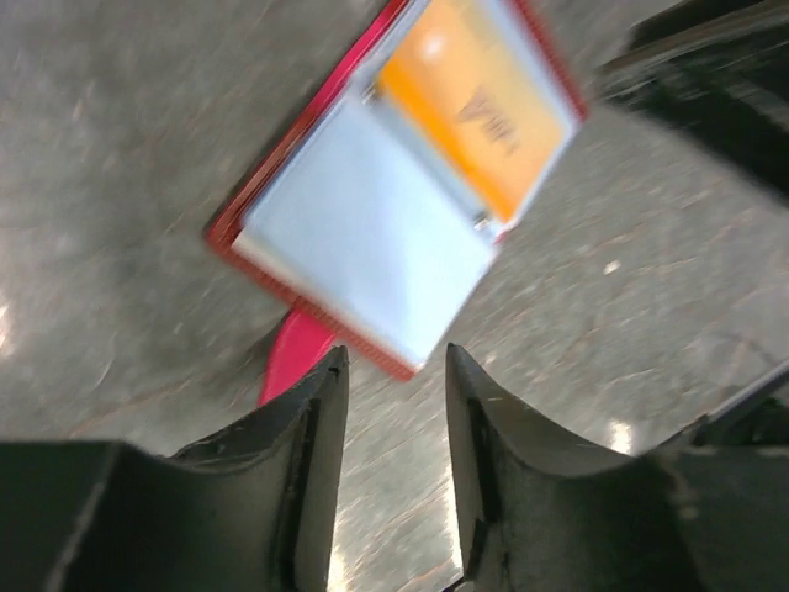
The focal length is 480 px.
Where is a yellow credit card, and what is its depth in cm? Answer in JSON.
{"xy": [453, 74], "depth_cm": 18.5}
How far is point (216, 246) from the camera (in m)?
0.160
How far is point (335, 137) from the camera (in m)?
0.170
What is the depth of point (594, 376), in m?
0.292
